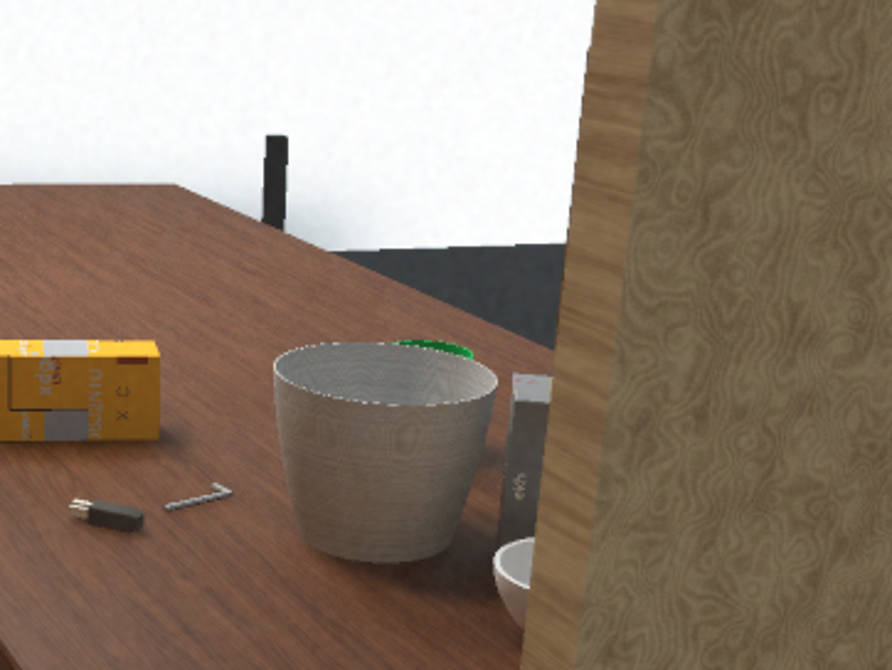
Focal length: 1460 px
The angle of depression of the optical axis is 14 deg.
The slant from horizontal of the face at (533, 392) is 2 deg.
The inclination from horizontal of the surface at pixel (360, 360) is 85 deg.
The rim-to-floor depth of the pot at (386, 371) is 11 cm.
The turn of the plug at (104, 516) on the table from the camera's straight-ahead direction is 72 deg.
